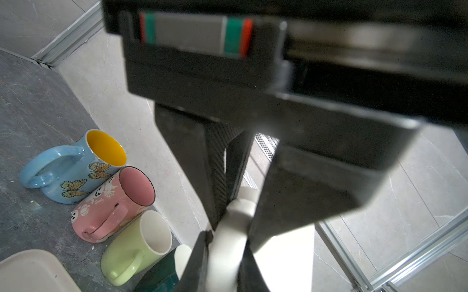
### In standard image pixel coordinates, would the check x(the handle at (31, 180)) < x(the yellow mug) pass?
yes

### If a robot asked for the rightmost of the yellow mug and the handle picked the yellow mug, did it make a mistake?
no

